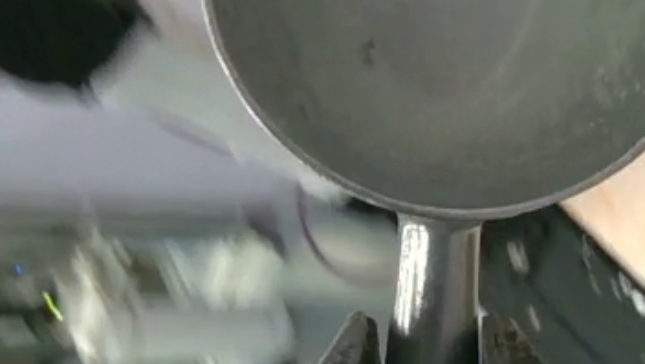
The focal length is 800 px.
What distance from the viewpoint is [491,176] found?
13.3 cm

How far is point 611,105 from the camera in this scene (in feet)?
0.433

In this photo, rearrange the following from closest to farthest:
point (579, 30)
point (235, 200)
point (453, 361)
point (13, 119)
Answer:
point (453, 361) → point (579, 30) → point (13, 119) → point (235, 200)

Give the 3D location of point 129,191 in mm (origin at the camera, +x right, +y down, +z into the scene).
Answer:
(-214, 12, 957)

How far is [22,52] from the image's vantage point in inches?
16.89

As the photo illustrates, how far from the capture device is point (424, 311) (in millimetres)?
123

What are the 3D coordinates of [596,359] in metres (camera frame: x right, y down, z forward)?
(0.199, 0.130, 0.549)

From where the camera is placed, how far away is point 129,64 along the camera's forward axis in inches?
18.02

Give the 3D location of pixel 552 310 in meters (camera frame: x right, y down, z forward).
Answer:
(0.178, 0.099, 0.592)

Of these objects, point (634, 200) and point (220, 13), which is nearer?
point (220, 13)

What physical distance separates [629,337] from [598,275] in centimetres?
5.3

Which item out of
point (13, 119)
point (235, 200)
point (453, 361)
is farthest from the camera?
point (235, 200)

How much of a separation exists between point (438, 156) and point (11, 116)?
2.552ft

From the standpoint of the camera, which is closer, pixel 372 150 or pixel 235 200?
pixel 372 150

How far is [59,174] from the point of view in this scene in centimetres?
91.0

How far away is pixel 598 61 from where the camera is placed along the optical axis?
137 millimetres

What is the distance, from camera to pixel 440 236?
0.127 meters

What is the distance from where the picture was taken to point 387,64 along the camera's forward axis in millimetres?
148

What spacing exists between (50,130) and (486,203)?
80.4 cm

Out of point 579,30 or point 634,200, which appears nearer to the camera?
point 579,30

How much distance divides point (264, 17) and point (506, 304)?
0.535m

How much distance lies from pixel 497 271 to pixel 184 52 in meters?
0.316

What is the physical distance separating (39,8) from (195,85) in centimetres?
9.4
